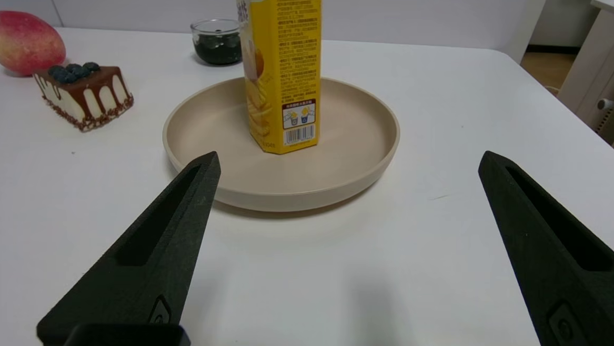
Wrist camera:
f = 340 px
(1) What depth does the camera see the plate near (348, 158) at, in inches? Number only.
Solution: 12.8
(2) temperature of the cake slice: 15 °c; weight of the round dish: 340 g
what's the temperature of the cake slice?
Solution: the cake slice is at 15 °c.
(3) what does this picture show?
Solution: a white table seen from between two dark gripper fingers, with a yellow box standing in a round beige dish, a slice of cake with berries on top, a small glass jar and a reddish fruit.
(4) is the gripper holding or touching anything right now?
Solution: no, the gripper is open and there's nothing between its fingers.
